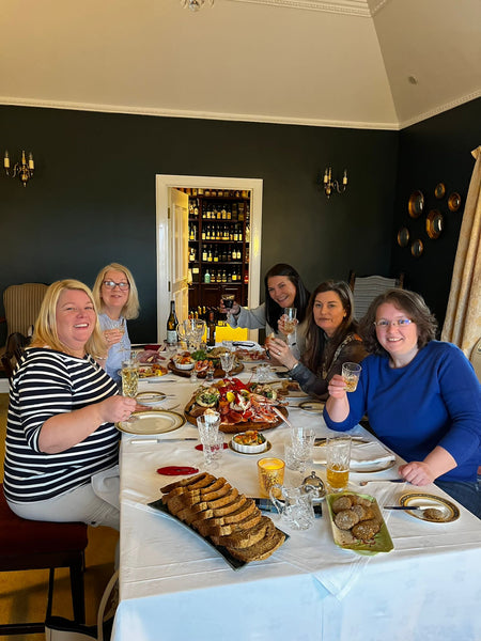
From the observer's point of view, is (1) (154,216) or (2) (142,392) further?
(1) (154,216)

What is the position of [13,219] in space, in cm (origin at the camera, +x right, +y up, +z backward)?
(-237, 106, -480)

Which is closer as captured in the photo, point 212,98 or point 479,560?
point 479,560

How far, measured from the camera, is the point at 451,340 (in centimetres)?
409

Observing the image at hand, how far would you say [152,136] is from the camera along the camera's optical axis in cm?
488

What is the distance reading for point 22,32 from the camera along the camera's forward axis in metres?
3.93

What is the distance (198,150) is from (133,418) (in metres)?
3.95

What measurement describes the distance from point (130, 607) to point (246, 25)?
4399 millimetres

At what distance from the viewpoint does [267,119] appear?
5.04 meters

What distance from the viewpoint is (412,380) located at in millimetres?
1712

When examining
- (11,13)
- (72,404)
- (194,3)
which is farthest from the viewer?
(11,13)

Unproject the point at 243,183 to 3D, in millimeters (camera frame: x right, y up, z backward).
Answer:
(30, 1522, -5090)

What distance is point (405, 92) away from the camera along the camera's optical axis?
4.66m

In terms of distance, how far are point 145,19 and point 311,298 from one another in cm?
299

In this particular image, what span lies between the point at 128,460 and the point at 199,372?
1101 mm

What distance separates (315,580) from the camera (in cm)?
101

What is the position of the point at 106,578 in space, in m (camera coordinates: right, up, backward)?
(-0.63, -1.20, -2.14)

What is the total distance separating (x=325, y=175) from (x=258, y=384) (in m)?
3.64

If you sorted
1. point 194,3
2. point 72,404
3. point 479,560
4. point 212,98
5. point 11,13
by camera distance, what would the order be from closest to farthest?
point 479,560, point 72,404, point 194,3, point 11,13, point 212,98

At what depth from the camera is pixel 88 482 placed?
65.2 inches

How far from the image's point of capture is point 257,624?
39.5 inches

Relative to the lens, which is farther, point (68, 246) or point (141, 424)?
point (68, 246)

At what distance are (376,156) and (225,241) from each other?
9.13ft
